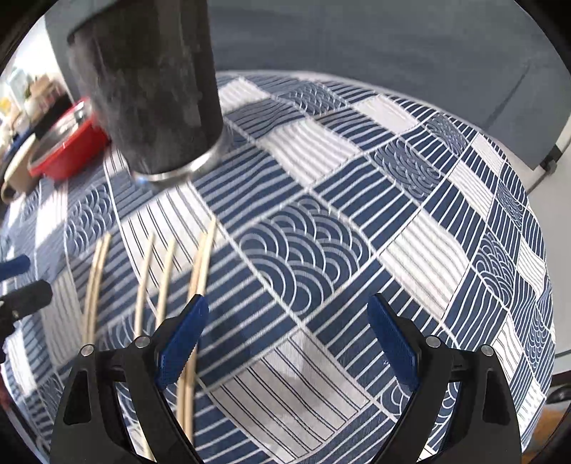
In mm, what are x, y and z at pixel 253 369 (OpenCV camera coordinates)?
(-18, 79, 113)

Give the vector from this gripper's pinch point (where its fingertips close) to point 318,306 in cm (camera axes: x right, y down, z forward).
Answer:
(2.0, 0.7, 0.3)

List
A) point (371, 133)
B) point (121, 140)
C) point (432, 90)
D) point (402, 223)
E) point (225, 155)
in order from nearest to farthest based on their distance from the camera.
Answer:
point (121, 140), point (402, 223), point (225, 155), point (371, 133), point (432, 90)

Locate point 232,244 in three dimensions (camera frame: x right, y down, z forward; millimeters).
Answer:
(-36, 4, 149)

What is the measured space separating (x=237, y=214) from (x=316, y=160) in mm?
87

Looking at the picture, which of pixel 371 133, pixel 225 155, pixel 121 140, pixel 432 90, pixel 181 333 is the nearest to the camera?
pixel 181 333

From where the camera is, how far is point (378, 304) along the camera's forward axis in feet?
0.324

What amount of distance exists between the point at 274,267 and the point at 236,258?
0.026 meters

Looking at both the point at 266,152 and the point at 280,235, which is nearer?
the point at 280,235

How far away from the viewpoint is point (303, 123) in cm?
21.2

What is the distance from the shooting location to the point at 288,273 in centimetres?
14.1

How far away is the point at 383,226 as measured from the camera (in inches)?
6.29

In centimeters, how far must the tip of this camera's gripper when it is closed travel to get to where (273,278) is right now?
1.7

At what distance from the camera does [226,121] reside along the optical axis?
21.4cm

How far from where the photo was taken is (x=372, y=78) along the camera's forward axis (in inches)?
9.91

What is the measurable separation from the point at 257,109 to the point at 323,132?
0.085 metres

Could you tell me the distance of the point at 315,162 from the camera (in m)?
0.186

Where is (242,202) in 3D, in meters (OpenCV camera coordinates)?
(-0.032, -0.027, 0.164)

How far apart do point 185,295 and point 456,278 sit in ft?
0.690

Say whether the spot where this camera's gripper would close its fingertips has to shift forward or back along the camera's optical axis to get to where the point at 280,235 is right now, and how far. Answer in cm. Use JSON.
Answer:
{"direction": "forward", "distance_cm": 2.4}

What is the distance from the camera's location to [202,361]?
0.372ft

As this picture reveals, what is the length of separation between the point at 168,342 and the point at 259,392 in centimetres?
7.0

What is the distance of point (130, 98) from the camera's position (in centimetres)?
9.1

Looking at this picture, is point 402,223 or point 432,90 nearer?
point 402,223

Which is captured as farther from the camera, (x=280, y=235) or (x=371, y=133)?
(x=371, y=133)

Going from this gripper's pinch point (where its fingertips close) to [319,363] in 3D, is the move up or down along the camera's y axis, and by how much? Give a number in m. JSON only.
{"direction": "down", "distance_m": 0.039}

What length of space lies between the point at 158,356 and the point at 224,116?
241 mm
